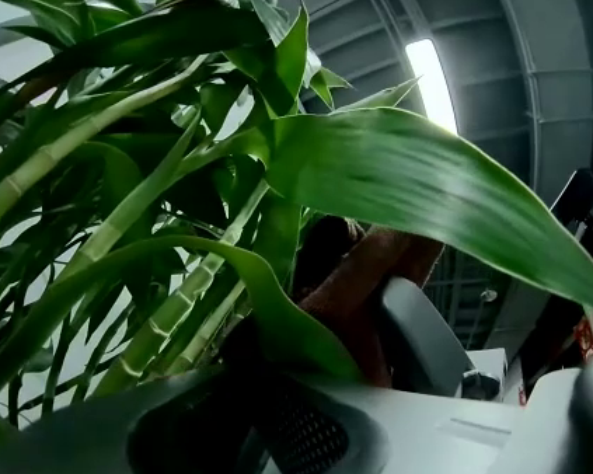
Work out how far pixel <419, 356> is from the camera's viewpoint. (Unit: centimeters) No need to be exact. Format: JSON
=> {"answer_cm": 8}
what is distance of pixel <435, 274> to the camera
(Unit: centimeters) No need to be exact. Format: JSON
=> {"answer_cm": 240}
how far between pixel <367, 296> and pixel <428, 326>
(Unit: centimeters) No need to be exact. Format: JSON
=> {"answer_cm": 3}
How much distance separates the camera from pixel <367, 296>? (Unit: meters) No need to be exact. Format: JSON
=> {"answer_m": 0.10}
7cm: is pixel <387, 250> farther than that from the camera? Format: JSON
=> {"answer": true}
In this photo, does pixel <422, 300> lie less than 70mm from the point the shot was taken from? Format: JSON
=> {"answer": false}
